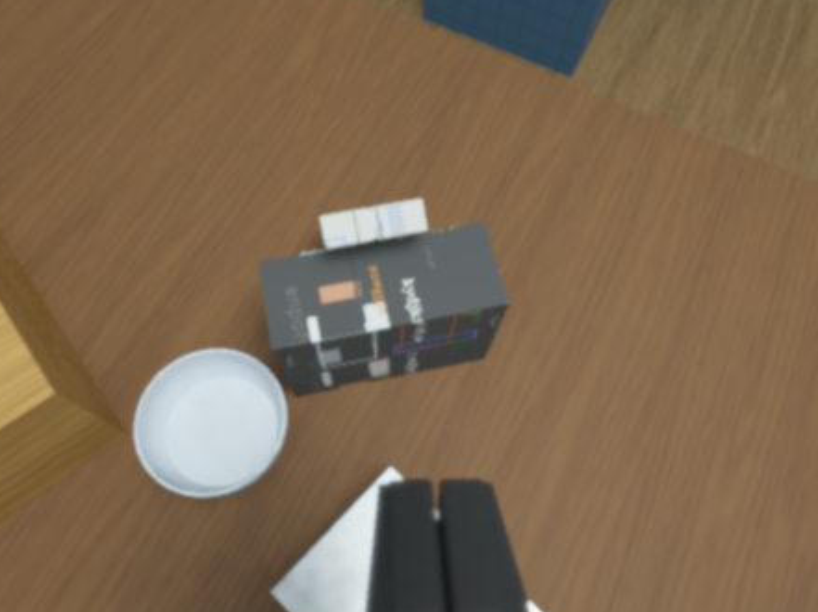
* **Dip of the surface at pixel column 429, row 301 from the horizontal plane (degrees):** 0
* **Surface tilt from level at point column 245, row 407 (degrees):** 0
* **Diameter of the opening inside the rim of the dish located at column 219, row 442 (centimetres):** 6.9
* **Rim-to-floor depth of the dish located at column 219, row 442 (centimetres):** 2.2
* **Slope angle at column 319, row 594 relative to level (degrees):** 0
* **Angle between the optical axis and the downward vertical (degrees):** 24
